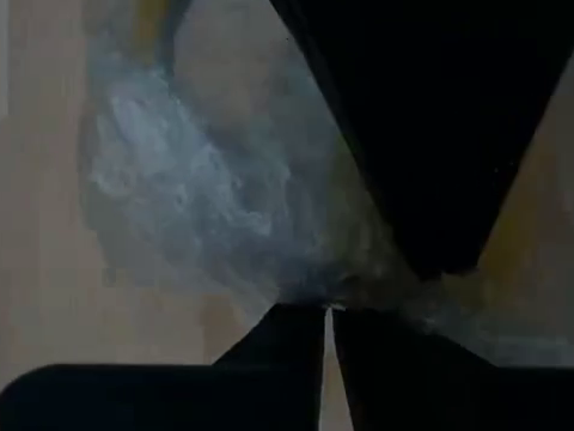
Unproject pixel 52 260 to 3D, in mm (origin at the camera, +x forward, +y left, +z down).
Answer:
(170, 104, 20)

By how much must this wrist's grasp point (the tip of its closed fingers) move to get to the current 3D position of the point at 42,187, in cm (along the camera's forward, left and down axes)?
(6.6, 12.2, -3.2)

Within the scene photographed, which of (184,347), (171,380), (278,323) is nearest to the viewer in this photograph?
(171,380)

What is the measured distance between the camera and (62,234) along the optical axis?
0.564 feet

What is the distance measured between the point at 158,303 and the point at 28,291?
0.057 m

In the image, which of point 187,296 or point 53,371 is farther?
point 187,296

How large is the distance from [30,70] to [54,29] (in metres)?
0.023

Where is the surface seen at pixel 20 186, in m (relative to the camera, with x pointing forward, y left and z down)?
(0.175, 0.121, -0.013)

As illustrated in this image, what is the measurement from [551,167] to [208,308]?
0.563 ft

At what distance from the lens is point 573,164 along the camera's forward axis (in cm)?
18.2

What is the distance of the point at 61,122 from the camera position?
0.180 metres

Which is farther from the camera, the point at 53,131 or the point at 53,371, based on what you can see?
the point at 53,131

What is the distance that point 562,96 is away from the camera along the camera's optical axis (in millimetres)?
187

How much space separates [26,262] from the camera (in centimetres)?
16.9

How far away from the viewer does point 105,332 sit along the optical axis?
0.542 feet

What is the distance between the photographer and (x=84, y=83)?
0.600 feet

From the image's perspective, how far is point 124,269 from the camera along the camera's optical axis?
0.169m

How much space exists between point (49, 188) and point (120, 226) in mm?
40

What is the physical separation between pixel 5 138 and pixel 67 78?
4.0 cm

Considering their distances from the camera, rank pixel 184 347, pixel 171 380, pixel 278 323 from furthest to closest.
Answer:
pixel 184 347
pixel 278 323
pixel 171 380

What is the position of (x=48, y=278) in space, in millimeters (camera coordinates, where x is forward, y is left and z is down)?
(168, 104, 27)

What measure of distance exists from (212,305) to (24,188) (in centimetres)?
10.1

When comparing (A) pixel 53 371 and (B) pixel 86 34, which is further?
(B) pixel 86 34

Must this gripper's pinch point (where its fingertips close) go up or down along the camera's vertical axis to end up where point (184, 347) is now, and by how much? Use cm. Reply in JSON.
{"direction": "down", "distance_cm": 3.7}

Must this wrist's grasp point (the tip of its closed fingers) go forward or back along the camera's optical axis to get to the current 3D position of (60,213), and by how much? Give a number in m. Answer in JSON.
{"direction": "forward", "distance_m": 0.064}

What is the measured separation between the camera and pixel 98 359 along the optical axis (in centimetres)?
16.3

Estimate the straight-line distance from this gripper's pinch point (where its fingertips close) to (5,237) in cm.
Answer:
15.0
